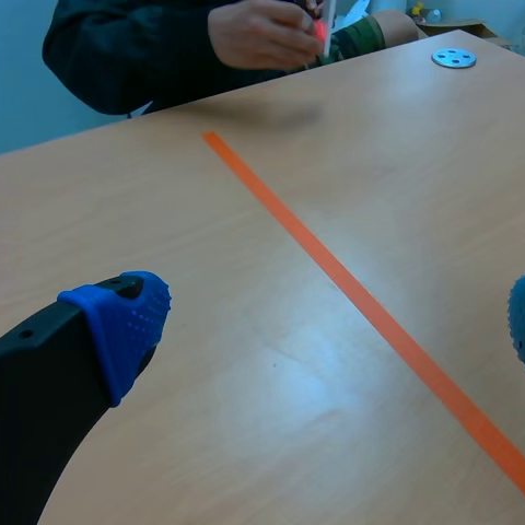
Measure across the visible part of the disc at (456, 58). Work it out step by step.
True size ~ 7.2 cm
Opposite edges: (431, 58), (476, 58)
Size in the image = 476 - 431 = 45 px
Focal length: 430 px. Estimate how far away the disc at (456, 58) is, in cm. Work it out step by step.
Depth = focal length * true size / size in the image = 430 * 7.2 / 45 = 68.8 cm
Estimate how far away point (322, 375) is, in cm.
33.4
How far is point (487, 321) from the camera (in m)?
0.365
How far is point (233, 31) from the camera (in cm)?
50.4
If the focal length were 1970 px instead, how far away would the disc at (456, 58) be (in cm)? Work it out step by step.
Depth = focal length * true size / size in the image = 1970 * 7.2 / 45 = 315.2 cm
